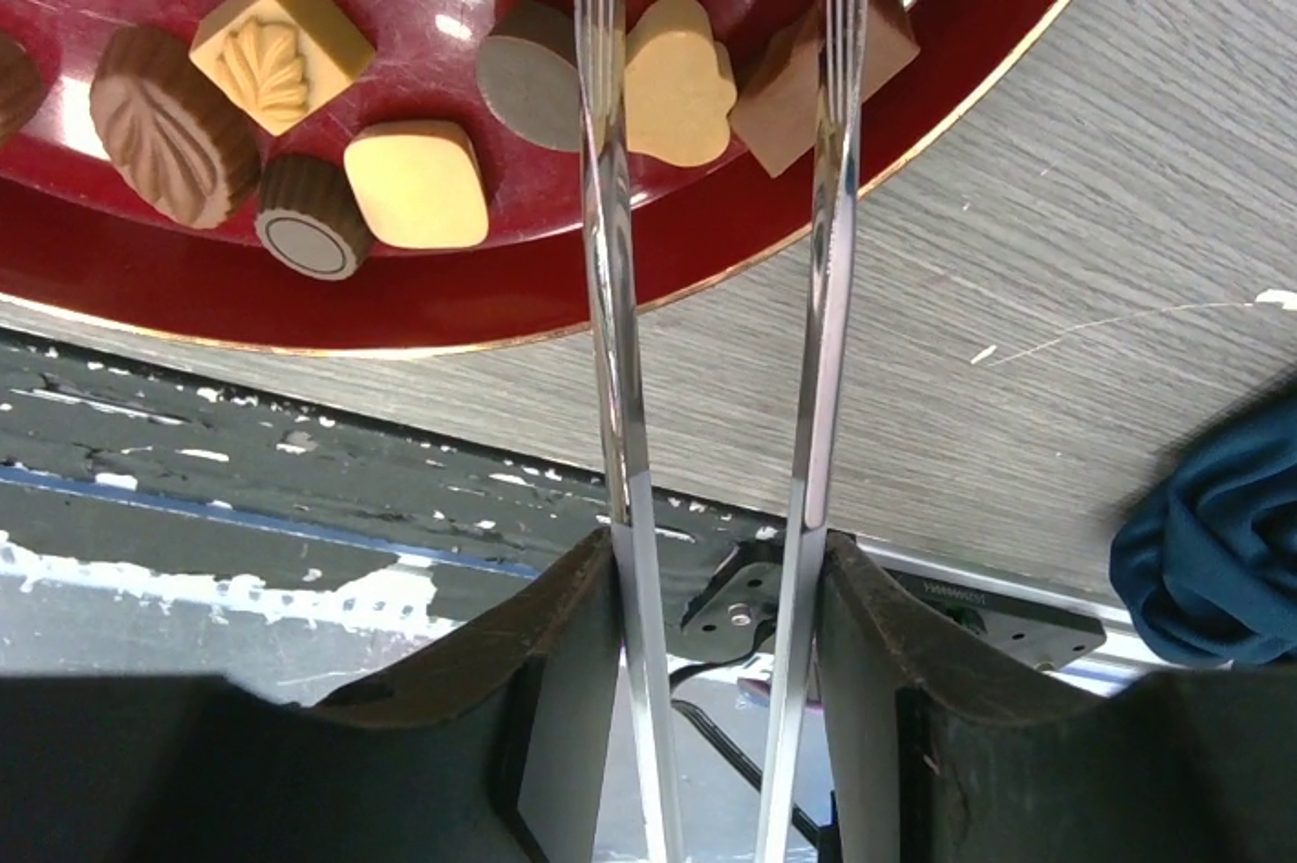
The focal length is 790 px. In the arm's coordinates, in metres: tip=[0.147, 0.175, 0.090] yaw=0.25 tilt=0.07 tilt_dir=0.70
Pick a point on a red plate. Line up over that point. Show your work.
Red plate: pixel (75, 255)
Where the gripper would land: (697, 278)
Gap right in the picture ≈ -0.134 m
Gap up in the picture ≈ 0.026 m
Picture right, in the arm's axes = (cos(yaw), sin(yaw)) = (cos(0.25), sin(0.25)) = (0.969, 0.247)
Picture up, in the arm's axes = (-sin(yaw), cos(yaw)) = (-0.247, 0.969)
Move = gap right × picture right + gap up × picture up = -0.134 × (0.969, 0.247) + 0.026 × (-0.247, 0.969) = (-0.136, -0.008) m
New position = tip + move = (0.147, 0.175) + (-0.136, -0.008) = (0.011, 0.167) m
Distance to move = √((-0.136)² + (-0.008)²) = 0.136 m
Already lined up (within 0.02 m)? 0.136 ≥ 0.02, so no
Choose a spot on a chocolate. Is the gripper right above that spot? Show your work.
Chocolate: pixel (172, 128)
Where the gripper would land: (697, 278)
Gap right in the picture ≈ -0.096 m
Gap up in the picture ≈ 0.055 m
Picture right, in the arm's axes = (cos(yaw), sin(yaw)) = (cos(0.25), sin(0.25)) = (0.969, 0.247)
Picture up, in the arm's axes = (-sin(yaw), cos(yaw)) = (-0.247, 0.969)
Move = gap right × picture right + gap up × picture up = -0.096 × (0.969, 0.247) + 0.055 × (-0.247, 0.969) = (-0.107, 0.030) m
New position = tip + move = (0.147, 0.175) + (-0.107, 0.030) = (0.040, 0.205) m
Distance to move = √((-0.107)² + 0.030²) = 0.111 m
Lined up (within 0.02 m)? 0.111 ≥ 0.02, so no
